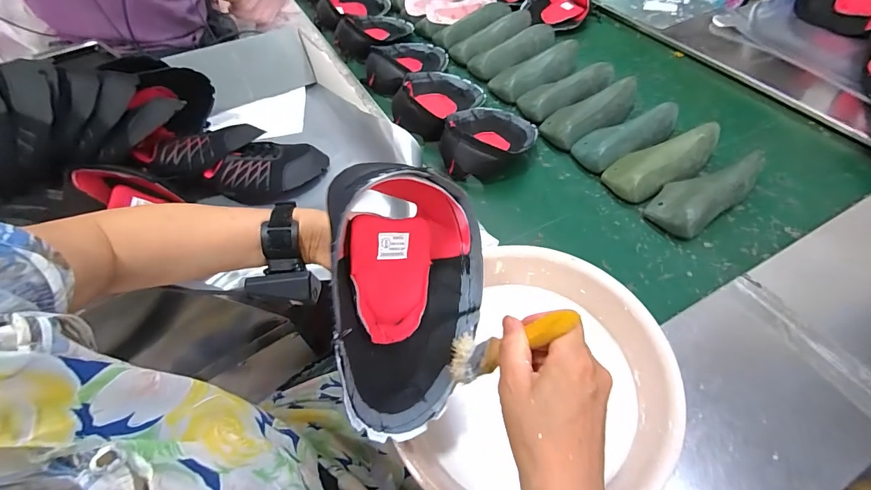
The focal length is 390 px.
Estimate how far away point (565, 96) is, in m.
0.882
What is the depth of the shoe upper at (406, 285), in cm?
37.2
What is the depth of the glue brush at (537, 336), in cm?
32.4
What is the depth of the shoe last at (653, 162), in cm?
75.8
